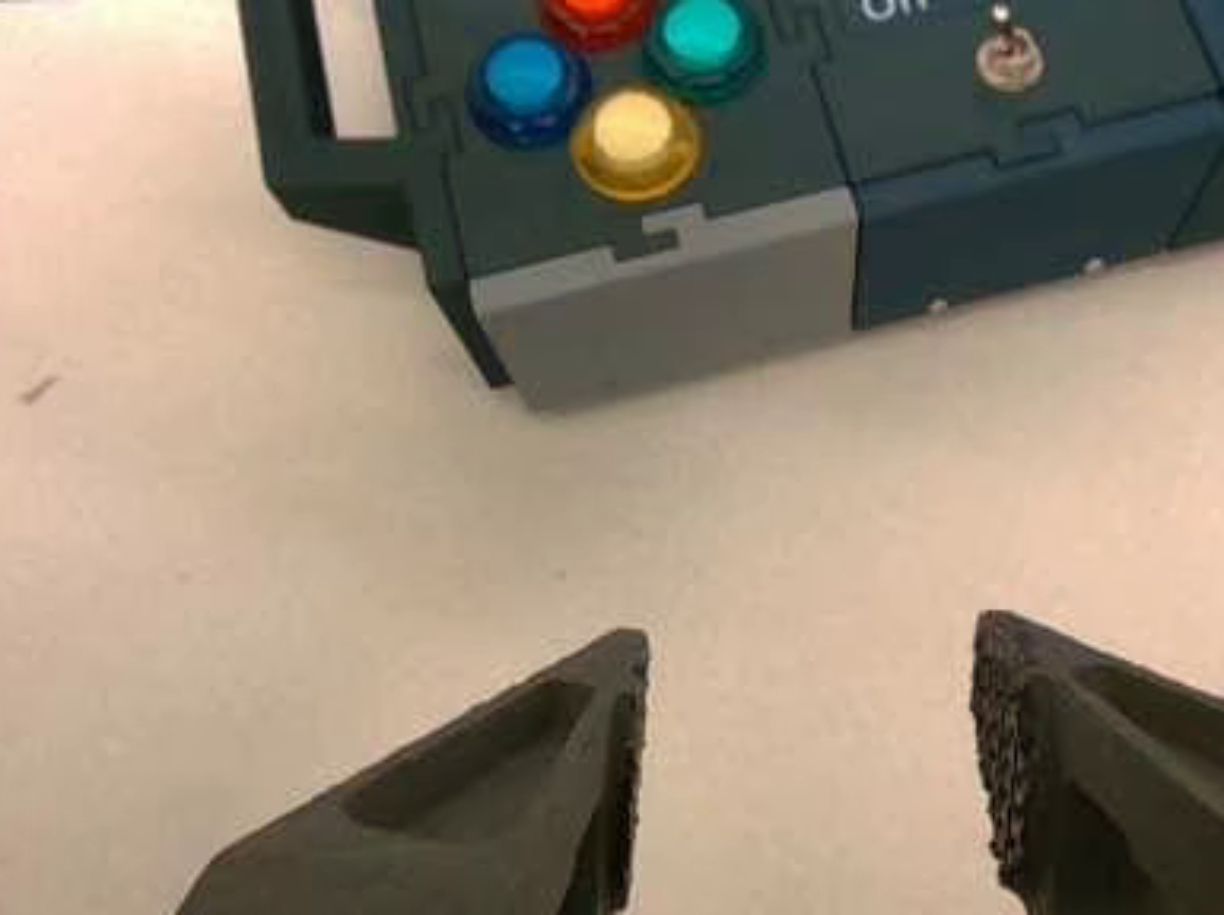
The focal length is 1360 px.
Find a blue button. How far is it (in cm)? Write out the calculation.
Location: (532, 81)
Opposite edges: (497, 138), (556, 43)
Apparent span = sqrt((556 - 497)**2 + (138 - 43)**2) = 112 px
Actual span ~ 2.9 cm
Distance from the camera = focal length * actual span / apparent span = 1360 * 2.9 / 112 = 35.2 cm
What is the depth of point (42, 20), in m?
0.472
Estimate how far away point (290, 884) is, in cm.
7.9
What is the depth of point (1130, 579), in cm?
38.7
